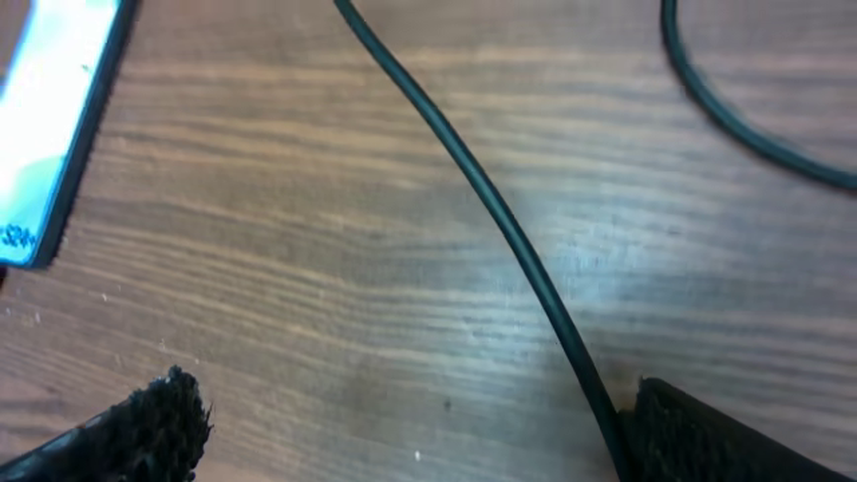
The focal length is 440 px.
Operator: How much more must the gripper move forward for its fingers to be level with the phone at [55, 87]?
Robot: About 16.3 cm, forward only.
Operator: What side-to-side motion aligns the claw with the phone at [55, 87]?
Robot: It's 19.3 cm left.
